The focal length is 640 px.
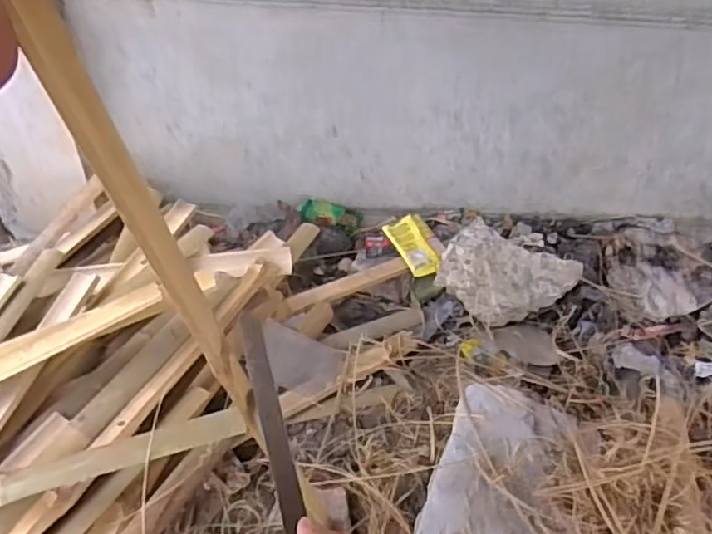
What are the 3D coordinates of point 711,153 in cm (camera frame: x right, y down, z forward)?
(64.6, -20.7, 113.4)

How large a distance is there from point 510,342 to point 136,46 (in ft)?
2.519

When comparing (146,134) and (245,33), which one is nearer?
(245,33)

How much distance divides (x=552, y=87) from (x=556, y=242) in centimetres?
28.6

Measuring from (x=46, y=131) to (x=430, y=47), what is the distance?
640mm

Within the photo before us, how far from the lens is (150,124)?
113.4cm

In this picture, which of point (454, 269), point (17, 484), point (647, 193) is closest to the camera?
point (17, 484)

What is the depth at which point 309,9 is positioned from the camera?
1.005 metres

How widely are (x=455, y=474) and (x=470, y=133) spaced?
609 millimetres

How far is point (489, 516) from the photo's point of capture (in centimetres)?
74.5

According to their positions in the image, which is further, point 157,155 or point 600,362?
point 157,155

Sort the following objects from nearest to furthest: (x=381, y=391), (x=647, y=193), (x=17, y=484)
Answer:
1. (x=17, y=484)
2. (x=381, y=391)
3. (x=647, y=193)

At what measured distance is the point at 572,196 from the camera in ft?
3.941

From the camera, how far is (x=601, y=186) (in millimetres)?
1181

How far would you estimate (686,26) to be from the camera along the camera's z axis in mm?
982

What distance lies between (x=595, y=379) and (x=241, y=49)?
0.771 metres

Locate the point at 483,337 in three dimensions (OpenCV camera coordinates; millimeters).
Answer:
(214, 119, 1064)

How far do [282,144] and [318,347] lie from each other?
0.397 metres

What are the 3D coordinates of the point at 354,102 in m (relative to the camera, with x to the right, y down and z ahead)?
(-0.001, -0.279, 1.105)

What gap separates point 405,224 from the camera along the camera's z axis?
1.166 m

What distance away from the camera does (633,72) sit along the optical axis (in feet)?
3.414

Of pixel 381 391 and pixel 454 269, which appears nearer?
pixel 381 391

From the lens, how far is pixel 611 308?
110.4 cm
